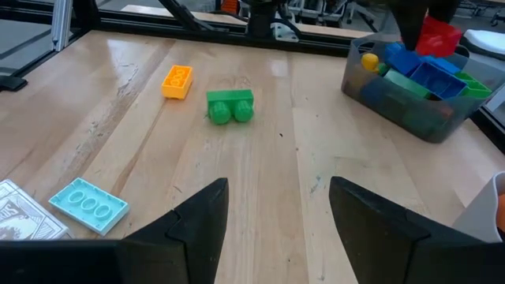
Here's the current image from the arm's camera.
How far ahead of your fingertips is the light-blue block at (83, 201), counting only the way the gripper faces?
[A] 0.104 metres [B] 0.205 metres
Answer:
A
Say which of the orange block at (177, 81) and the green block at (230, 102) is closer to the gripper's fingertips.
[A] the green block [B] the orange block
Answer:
A
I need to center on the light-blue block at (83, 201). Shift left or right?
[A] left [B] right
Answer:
A
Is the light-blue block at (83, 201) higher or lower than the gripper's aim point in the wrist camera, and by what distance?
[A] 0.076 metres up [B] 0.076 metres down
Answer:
B
